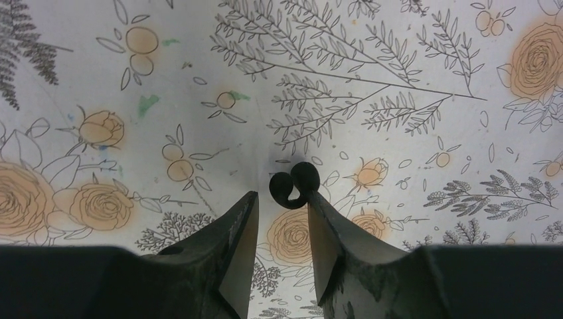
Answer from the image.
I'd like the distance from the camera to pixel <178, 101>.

~13.3 centimetres

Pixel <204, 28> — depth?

~12.6 centimetres

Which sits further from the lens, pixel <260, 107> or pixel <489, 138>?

Pixel <489, 138>

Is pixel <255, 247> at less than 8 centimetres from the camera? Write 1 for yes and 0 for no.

0

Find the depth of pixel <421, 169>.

~17.2 centimetres

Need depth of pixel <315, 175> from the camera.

~15.3 centimetres

